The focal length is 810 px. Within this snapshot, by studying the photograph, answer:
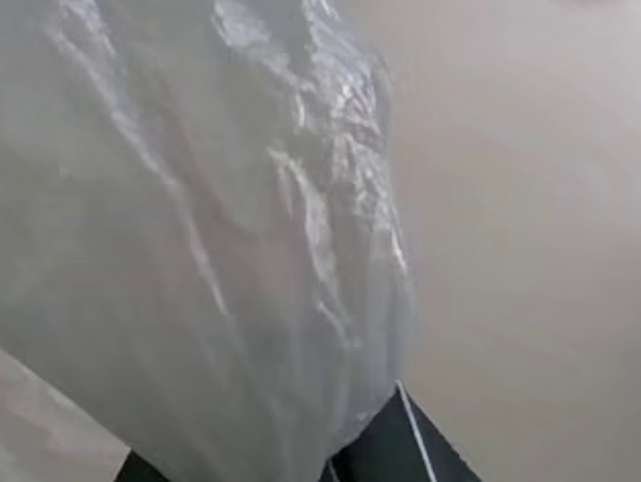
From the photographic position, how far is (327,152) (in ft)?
0.251

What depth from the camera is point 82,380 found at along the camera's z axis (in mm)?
63

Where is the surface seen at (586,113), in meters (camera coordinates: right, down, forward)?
(0.090, -0.044, 0.299)

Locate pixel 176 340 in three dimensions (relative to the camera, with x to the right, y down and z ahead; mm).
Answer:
(-11, 8, 61)

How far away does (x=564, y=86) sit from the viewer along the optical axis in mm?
306

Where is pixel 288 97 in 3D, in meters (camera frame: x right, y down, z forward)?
(-0.003, -0.014, 0.078)

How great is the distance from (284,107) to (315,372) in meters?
0.027

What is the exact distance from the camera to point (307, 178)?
0.241ft

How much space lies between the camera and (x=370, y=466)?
0.065 meters

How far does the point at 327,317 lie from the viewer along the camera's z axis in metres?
0.067

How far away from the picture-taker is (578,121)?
29.4cm

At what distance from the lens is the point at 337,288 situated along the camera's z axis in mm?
69

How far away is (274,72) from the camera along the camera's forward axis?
0.080 m
